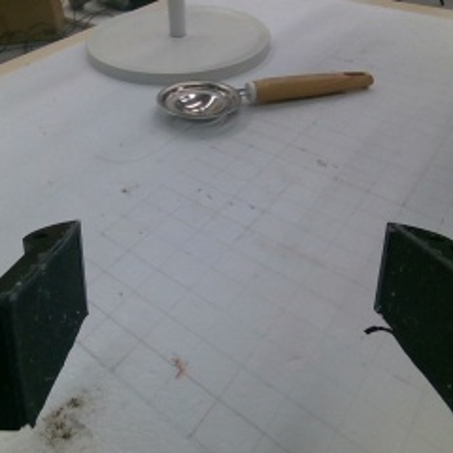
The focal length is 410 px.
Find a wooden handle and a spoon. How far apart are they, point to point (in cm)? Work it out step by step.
Wooden handle: at (295, 87), depth ~ 35.8 cm
Spoon: at (202, 100), depth ~ 35.2 cm
Difference across the image ~ 8.3 cm
Depth difference = 35.8 - 35.2 = 0.6 cm
Total distance = sqrt(difference across the image**2 + depth difference**2) = sqrt(8.3**2 + 0.6**2) = 8.3 cm
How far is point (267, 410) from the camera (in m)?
0.177
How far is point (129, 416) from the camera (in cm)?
17.6
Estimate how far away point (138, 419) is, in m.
0.175
